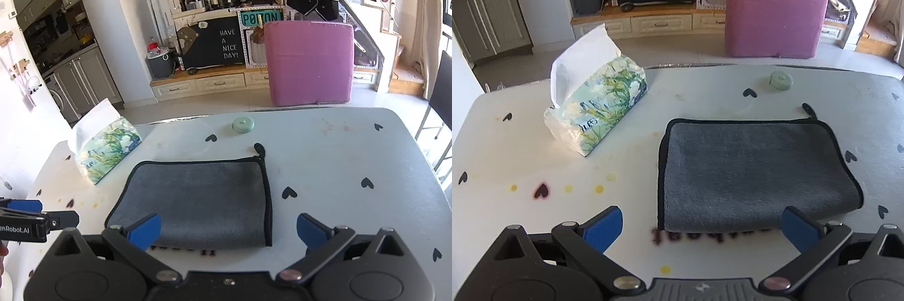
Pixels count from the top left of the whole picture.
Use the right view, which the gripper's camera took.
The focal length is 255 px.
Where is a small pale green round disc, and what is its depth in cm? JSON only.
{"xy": [781, 80], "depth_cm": 48.8}
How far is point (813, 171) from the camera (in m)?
0.363
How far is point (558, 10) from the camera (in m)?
1.551
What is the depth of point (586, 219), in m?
0.320
